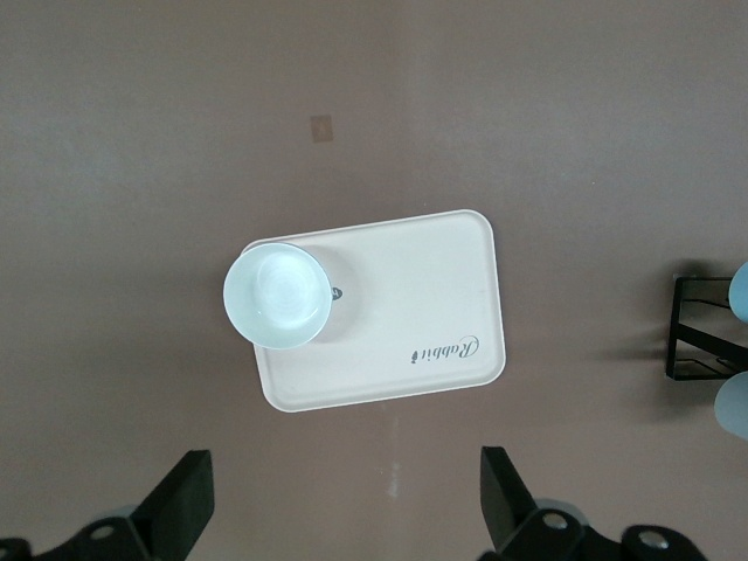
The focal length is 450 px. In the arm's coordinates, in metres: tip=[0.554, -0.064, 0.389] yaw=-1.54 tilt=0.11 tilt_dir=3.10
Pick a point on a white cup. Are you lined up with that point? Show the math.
White cup: at (276, 286)
Spot straight below the gripper: (371, 274)
Gap right in the picture: about -0.112 m
Gap up in the picture: about -0.011 m
Picture right, in the arm's axes = (cos(yaw), sin(yaw)) = (cos(-1.54), sin(-1.54)) = (0.031, -1.000)
Picture up, in the arm's axes = (-sin(yaw), cos(yaw)) = (1.000, 0.031)
Move = gap right * picture right + gap up * picture up = -0.112 * (0.031, -1.000) + (-0.011) * (1.000, 0.031) = (-0.014, 0.112) m
Goal = tip + move = (0.554, -0.064) + (-0.014, 0.112) = (0.540, 0.048) m
Distance to move = sqrt((-0.014)^2 + 0.112^2) = 0.113 m
Lined up (within 0.02 m)? 0.113 >= 0.02, so no
